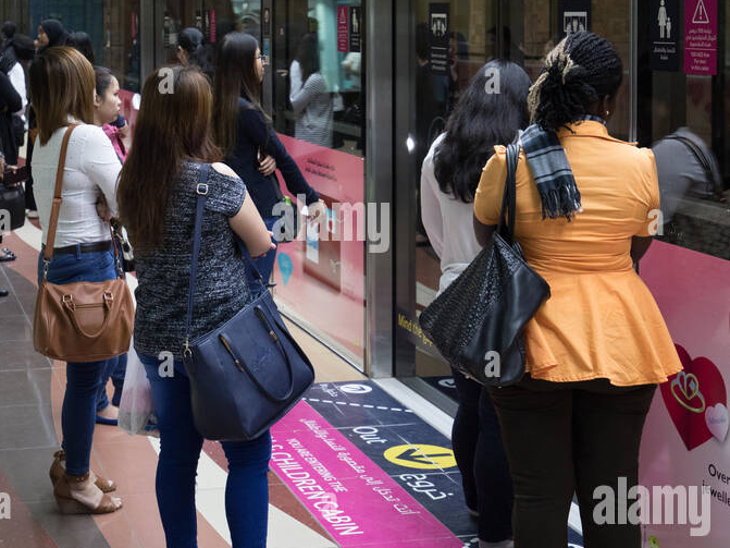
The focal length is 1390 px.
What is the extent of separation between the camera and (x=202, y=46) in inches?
306

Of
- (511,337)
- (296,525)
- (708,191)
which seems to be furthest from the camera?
(296,525)

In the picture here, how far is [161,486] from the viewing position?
365cm

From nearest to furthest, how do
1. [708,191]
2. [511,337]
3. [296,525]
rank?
[511,337], [708,191], [296,525]

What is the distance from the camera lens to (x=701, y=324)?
3793mm

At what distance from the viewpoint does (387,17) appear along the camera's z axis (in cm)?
638

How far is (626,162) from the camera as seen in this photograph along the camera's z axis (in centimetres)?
317

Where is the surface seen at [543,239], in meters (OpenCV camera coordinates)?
(0.41, -0.08, 3.18)

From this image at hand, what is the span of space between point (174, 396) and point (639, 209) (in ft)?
4.11

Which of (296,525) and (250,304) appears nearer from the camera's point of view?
(250,304)

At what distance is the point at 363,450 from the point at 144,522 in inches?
42.7

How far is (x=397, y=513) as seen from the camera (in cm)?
459

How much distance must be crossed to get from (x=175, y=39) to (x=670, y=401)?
775 centimetres

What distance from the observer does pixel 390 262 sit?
6544 mm

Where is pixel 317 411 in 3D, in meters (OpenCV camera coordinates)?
(-0.20, 0.58, 5.90)

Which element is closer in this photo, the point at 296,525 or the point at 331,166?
the point at 296,525

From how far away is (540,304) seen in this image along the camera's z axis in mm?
3144

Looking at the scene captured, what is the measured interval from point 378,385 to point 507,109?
106 inches

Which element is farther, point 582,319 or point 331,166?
point 331,166

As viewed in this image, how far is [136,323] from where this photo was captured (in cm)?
353

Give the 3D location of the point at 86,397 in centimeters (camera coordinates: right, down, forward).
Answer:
(-90, 40, 446)

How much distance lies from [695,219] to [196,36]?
13.5 ft

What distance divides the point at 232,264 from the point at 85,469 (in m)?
1.40
